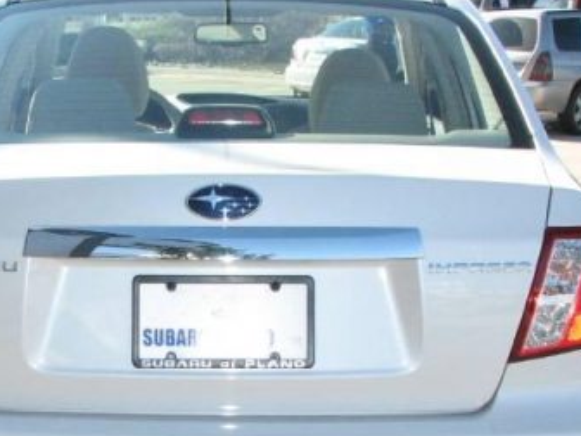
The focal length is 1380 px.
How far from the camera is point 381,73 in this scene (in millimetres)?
3970

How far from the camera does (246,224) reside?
290 centimetres

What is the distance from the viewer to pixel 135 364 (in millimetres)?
2909

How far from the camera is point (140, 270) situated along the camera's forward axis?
2.90 meters

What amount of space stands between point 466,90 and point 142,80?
106 cm

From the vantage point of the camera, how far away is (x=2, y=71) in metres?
4.07

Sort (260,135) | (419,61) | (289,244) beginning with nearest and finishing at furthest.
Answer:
1. (289,244)
2. (260,135)
3. (419,61)

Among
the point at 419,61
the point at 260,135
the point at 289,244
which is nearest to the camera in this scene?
the point at 289,244

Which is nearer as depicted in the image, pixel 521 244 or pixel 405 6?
pixel 521 244

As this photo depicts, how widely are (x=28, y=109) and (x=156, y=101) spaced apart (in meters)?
1.00

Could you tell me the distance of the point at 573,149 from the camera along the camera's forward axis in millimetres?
17470

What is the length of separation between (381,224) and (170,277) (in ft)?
1.52

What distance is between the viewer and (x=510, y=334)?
299 cm

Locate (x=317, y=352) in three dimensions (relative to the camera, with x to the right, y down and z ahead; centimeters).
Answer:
(6, 29, 293)

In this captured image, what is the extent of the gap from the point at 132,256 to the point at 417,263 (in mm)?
605

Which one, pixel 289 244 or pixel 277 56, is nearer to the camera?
pixel 289 244

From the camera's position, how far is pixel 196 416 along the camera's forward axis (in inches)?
115

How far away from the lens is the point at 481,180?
3066 millimetres

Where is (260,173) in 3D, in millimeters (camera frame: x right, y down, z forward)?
(-66, -95, 3000)

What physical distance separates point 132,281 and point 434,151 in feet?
2.71

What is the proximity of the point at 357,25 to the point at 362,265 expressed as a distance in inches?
301

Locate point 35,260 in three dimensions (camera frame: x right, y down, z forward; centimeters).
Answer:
(-54, 9, 290)
